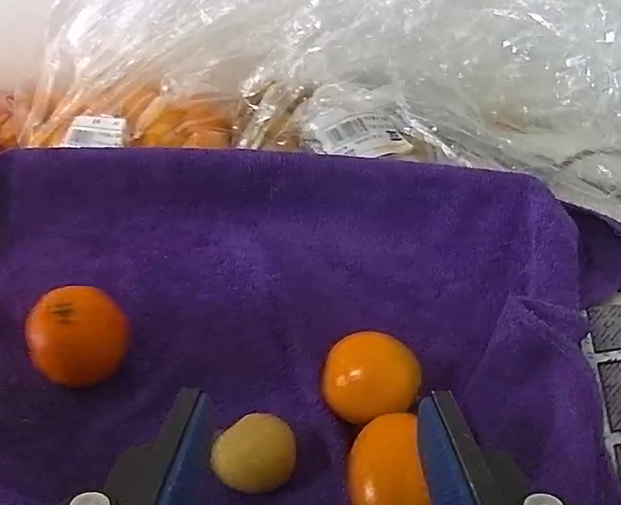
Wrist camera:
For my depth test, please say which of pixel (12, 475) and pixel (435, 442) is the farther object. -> Pixel (12, 475).
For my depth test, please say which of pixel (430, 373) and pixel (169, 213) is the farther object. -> Pixel (169, 213).
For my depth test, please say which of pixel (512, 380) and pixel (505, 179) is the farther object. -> Pixel (505, 179).
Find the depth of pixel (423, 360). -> 211 millimeters.
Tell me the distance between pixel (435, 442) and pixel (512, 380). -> 98 millimeters.
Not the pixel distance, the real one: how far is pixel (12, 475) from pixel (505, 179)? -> 258 millimeters.
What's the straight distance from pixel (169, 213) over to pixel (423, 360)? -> 162 millimeters.
